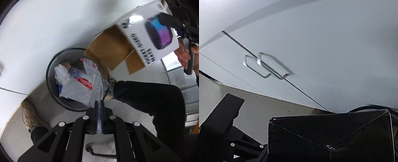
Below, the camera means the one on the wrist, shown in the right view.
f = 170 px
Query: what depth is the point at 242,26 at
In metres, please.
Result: Around 0.262 metres.
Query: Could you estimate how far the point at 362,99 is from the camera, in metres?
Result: Around 0.371 metres.
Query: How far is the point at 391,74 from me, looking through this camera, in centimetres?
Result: Around 21.9 centimetres.
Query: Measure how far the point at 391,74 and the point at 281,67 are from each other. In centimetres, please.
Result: Around 24.5 centimetres.
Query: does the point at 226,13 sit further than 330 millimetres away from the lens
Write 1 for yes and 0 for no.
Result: 0
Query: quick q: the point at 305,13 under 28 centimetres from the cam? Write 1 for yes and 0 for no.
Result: 1
